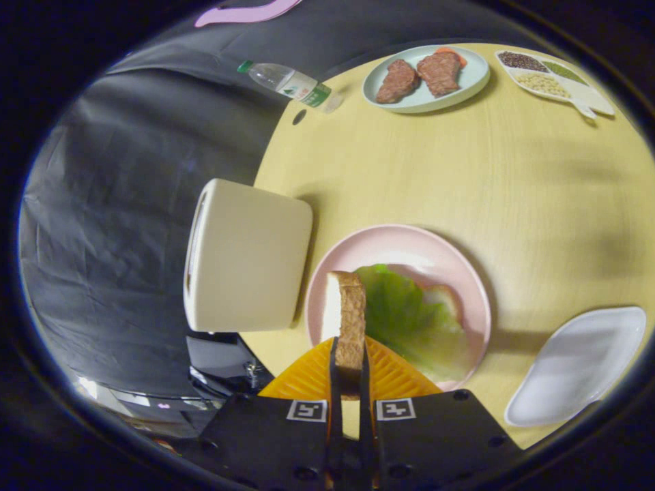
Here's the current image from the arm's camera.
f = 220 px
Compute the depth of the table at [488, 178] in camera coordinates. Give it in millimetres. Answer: 161mm
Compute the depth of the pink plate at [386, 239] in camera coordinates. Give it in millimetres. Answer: 217mm
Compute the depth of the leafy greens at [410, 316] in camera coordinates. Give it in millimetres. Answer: 167mm
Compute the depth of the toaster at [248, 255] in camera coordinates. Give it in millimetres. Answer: 271mm
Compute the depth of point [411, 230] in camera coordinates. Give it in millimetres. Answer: 184mm
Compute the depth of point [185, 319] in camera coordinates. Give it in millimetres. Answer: 773mm
